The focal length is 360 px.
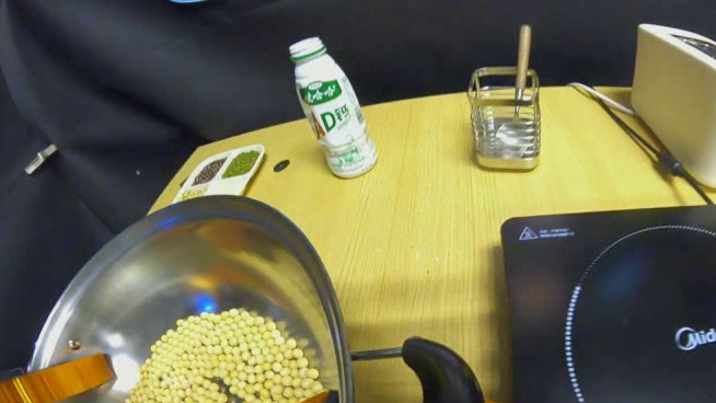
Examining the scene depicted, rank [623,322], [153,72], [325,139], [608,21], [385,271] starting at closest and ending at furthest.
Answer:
1. [623,322]
2. [385,271]
3. [325,139]
4. [608,21]
5. [153,72]

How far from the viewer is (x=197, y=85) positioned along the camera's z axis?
0.715m

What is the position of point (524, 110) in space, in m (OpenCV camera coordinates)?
(0.175, -0.117, 0.336)

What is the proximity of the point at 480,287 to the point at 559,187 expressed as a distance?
0.562 ft

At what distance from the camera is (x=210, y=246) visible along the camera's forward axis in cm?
24.2

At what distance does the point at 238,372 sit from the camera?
7.99 inches

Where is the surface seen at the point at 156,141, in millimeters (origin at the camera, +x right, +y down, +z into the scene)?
(-534, -194, 805)

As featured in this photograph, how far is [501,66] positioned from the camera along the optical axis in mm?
647

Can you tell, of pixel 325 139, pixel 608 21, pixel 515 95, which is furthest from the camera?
pixel 608 21

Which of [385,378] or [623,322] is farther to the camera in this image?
[385,378]

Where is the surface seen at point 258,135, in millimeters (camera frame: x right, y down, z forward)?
(-210, -162, 712)

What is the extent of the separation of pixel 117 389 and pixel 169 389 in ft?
0.188

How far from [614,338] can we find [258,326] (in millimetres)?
245

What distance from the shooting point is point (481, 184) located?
0.391 metres

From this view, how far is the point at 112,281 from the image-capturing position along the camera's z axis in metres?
0.232

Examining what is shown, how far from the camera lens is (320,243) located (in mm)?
402

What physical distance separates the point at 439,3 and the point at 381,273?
587 mm

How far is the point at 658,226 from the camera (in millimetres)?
207

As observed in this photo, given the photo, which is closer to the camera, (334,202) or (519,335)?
(519,335)

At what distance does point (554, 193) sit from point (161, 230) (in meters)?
0.386

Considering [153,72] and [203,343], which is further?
[153,72]

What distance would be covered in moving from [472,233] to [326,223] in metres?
0.176

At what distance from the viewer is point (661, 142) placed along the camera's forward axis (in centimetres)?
34.0
